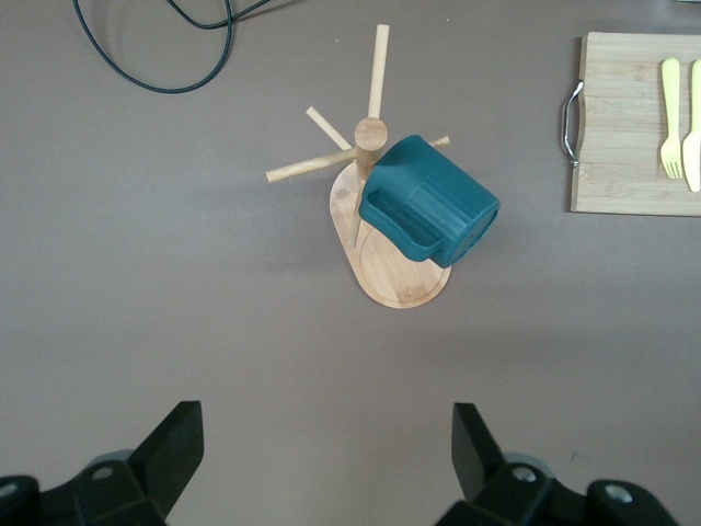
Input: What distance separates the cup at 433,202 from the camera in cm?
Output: 33.8
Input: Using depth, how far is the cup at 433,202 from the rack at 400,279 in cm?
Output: 26.5
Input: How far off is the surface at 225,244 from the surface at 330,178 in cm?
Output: 17.7
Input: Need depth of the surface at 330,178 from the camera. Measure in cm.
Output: 59.7
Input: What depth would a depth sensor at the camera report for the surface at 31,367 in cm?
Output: 61.7
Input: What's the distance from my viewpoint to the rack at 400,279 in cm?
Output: 59.5
